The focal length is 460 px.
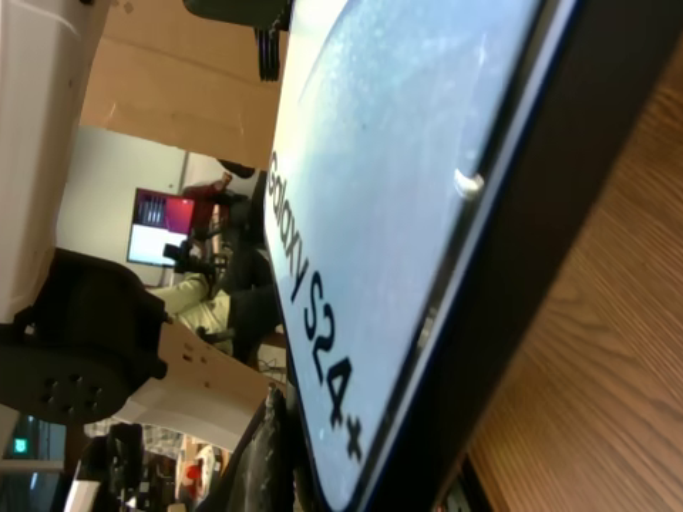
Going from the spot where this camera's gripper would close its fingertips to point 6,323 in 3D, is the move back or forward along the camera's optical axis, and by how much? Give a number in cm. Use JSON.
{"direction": "forward", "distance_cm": 14.4}

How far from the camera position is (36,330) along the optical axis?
9.98 inches

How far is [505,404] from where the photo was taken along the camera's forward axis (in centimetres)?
44.8

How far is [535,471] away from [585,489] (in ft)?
0.160

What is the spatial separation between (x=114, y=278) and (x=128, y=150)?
11.996 ft

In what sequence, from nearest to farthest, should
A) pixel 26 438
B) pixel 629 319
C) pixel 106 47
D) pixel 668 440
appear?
pixel 668 440 < pixel 629 319 < pixel 106 47 < pixel 26 438

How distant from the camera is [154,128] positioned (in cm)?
79.2

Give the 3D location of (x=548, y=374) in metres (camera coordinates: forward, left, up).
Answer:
(0.410, -0.179, -0.103)

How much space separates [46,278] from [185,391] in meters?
0.117

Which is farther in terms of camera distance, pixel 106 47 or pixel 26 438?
pixel 26 438

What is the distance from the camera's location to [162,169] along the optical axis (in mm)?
3602

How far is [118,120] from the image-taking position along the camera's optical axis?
0.773 metres

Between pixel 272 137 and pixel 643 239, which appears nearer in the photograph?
pixel 643 239

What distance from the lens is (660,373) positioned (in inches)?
12.86

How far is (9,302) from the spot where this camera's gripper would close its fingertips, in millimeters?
221

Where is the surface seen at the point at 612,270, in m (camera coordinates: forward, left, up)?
(0.373, -0.213, -0.012)

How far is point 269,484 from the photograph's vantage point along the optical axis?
0.061 metres

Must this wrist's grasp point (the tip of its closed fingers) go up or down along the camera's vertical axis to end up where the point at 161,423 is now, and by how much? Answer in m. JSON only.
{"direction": "down", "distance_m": 0.084}

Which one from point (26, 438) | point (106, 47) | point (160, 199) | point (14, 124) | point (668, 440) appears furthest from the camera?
point (26, 438)

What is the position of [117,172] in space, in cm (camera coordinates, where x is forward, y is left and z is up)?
(355.4, 177.8, 66.0)

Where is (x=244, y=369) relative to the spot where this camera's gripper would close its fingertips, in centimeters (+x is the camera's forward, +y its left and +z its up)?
(27.5, 7.3, -5.7)

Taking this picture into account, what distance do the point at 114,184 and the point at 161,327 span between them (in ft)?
12.177

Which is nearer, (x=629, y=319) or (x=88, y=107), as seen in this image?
(x=629, y=319)

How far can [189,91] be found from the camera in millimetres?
772

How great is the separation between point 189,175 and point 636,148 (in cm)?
361.2

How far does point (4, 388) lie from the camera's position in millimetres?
250

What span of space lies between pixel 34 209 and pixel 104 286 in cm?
8.9
